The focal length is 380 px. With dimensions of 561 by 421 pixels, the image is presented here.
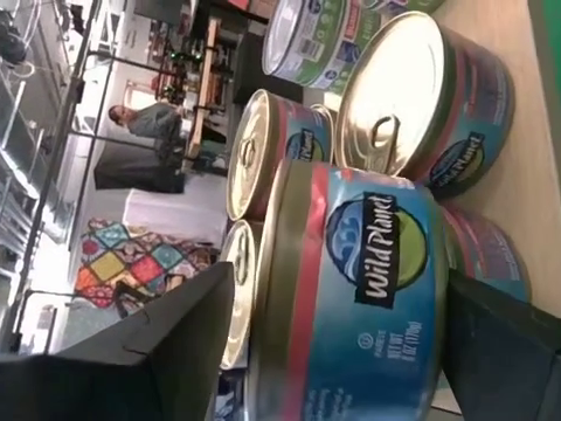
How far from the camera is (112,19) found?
12.145 ft

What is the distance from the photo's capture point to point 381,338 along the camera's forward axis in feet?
0.267

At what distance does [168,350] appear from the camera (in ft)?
0.208

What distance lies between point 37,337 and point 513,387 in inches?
189.94

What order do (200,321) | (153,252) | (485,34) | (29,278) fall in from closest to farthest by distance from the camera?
1. (200,321)
2. (485,34)
3. (29,278)
4. (153,252)

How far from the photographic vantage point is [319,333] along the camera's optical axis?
0.269 ft

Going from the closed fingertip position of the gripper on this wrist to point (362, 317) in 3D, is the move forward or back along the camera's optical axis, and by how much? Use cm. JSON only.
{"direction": "back", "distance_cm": 2.7}

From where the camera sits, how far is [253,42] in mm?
3215

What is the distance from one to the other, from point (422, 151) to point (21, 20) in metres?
4.248

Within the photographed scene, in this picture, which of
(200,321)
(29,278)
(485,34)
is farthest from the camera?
(29,278)

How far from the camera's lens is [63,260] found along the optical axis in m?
4.268

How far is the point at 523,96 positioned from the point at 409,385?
143 millimetres

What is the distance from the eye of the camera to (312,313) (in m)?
0.082

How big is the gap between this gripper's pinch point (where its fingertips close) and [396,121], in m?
0.095

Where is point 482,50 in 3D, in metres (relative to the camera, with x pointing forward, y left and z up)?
(0.169, -0.092, 0.073)

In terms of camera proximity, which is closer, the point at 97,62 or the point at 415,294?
the point at 415,294

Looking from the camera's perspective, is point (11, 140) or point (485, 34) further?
point (11, 140)

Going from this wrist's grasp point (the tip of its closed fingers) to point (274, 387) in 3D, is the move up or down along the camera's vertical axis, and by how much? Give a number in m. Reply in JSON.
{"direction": "down", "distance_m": 0.020}

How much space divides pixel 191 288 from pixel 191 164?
383.0cm

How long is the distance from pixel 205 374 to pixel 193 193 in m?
4.681

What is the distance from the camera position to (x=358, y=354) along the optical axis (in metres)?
0.081

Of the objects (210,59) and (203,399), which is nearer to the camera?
(203,399)

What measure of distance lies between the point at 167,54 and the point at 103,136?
109.5 cm

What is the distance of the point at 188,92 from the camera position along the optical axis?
3.613 metres

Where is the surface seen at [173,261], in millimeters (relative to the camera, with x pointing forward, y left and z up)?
(4747, 1320, -633)

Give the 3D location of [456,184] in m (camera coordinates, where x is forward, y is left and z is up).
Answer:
(0.176, -0.084, 0.012)

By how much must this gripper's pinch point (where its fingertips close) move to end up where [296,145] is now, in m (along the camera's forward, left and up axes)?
(0.130, 0.005, 0.061)
